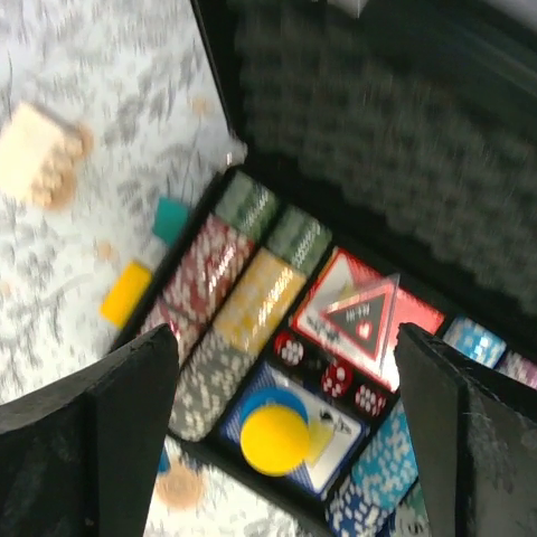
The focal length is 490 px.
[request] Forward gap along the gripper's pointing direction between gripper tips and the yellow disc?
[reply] For the fingertips to be even with the yellow disc, the arm must advance 5.4 centimeters.
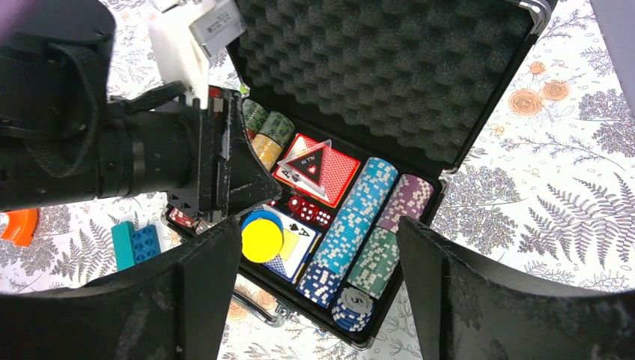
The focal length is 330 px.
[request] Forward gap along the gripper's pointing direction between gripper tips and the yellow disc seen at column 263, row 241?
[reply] For the fingertips to be even with the yellow disc seen at column 263, row 241, the arm must advance 10.5 centimeters.
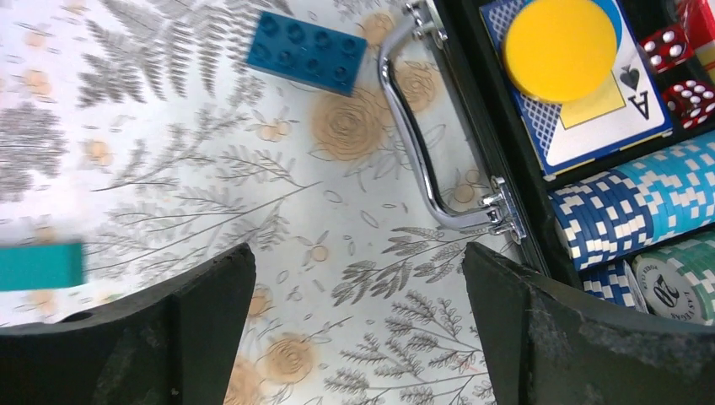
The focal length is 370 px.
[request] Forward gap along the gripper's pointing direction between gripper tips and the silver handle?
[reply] For the fingertips to be even with the silver handle, the arm must advance 4.5 centimeters.
